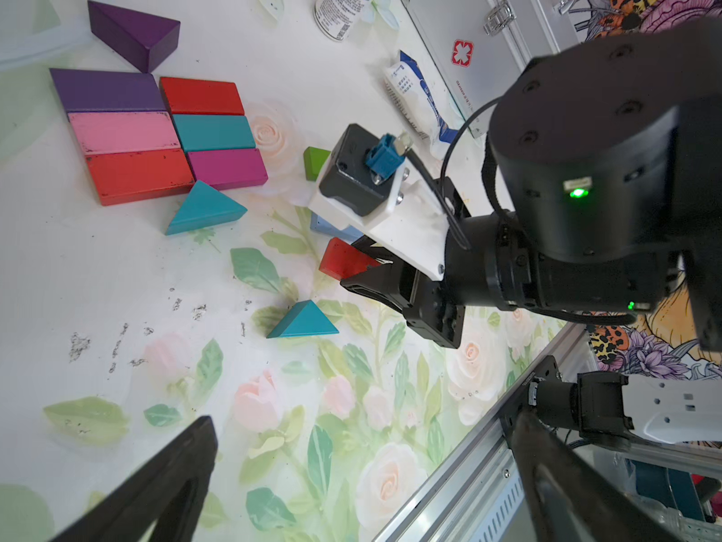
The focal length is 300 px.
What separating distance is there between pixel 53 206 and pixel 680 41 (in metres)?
0.325

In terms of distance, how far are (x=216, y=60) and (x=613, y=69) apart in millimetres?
318

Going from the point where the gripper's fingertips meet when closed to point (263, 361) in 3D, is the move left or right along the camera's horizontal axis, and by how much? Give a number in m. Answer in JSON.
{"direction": "left", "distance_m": 0.086}

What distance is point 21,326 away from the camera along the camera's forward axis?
0.614ft

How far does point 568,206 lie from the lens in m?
0.113

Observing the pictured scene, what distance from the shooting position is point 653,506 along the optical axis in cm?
55.3

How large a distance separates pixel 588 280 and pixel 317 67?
1.162 feet

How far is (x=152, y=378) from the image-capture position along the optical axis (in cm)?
21.9

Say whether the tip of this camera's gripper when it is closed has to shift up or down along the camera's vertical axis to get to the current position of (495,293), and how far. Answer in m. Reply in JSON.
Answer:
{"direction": "up", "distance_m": 0.035}

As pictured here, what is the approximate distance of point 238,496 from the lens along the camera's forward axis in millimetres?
236

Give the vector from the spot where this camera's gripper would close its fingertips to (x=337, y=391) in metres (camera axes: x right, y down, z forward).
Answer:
(-0.025, 0.062, 0.202)

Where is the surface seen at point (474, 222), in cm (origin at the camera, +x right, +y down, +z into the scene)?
(7.4, -3.0, 19.4)

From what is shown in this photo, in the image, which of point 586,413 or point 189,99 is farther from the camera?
point 586,413

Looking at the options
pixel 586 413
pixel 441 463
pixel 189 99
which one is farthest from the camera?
pixel 586 413

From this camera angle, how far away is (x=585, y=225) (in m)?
0.118

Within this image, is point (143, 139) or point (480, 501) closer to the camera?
point (143, 139)

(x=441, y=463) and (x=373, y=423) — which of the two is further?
(x=441, y=463)

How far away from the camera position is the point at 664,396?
34.1 cm

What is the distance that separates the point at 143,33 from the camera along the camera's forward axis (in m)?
0.229

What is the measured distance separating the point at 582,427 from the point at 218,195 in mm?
517

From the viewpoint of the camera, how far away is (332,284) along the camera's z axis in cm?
31.8

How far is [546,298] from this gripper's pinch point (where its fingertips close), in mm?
133

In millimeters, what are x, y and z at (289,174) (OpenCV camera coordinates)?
(-73, -94, 312)

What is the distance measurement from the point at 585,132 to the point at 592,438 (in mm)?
470

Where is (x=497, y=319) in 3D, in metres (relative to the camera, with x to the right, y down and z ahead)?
(0.218, 0.072, 0.482)

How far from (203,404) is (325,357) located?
0.107 m

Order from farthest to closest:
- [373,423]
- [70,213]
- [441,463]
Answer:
1. [441,463]
2. [373,423]
3. [70,213]
